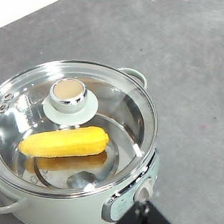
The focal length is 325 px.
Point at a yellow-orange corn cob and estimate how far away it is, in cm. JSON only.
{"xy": [64, 142], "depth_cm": 47.8}
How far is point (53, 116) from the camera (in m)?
0.415
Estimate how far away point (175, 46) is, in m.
0.785
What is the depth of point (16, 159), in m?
0.473
